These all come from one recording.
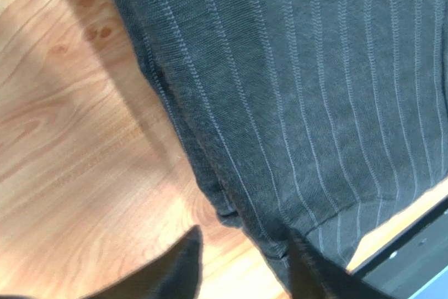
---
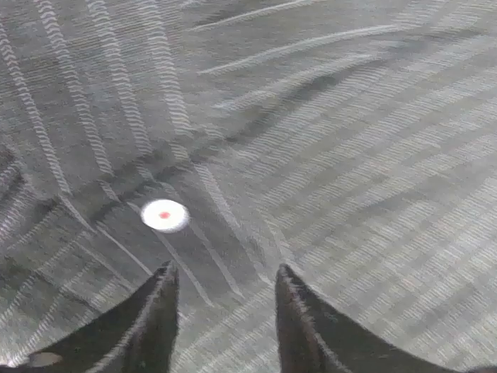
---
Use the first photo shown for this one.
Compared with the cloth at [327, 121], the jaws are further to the left in the image.
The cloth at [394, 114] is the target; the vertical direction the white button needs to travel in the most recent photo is up.
